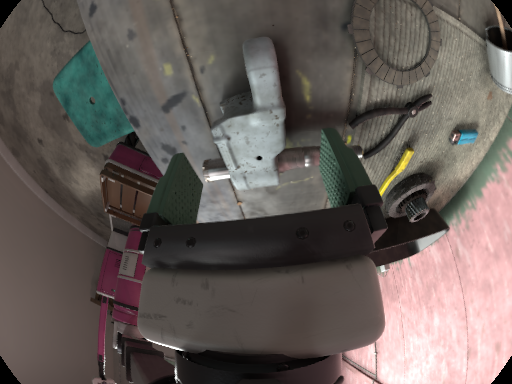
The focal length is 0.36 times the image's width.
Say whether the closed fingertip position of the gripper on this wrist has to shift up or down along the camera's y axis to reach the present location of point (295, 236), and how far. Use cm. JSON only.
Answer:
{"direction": "down", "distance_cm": 3.9}

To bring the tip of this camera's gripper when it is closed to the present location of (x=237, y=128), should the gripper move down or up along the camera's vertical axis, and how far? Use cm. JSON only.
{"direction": "up", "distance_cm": 1.8}

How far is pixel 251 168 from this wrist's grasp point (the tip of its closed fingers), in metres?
0.02

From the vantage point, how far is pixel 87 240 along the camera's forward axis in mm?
1570

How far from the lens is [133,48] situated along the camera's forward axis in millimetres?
92

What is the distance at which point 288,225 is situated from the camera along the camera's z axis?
0.07 m

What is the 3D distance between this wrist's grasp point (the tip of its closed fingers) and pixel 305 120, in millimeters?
72

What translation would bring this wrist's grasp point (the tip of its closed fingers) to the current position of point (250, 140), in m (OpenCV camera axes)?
(-0.003, -0.012, -0.005)

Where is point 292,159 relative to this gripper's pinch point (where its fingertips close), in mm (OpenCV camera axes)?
(33, -5, 30)

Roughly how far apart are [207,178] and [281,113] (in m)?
0.10

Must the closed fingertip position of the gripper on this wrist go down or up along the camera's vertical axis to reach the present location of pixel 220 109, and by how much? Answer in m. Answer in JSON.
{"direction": "up", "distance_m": 0.050}

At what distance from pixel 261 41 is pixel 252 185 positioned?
0.12m

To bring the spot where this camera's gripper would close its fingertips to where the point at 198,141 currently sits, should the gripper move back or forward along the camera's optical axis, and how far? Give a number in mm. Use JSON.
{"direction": "forward", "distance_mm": 49}

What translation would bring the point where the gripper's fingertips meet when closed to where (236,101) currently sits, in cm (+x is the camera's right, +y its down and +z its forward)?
(-1.3, -4.1, -1.0)

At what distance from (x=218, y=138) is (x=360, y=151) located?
0.427 feet

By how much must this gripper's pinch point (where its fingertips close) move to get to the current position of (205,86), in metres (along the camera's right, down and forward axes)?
(-0.041, -0.064, 0.002)

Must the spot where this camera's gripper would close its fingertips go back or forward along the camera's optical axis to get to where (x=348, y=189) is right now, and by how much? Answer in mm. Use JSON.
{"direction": "back", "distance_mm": 51}

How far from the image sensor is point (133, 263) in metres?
0.70

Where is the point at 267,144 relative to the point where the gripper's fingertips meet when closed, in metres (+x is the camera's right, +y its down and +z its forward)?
(0.009, -0.010, -0.002)

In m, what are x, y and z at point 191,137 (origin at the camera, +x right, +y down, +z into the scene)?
(-0.066, -0.056, 0.173)
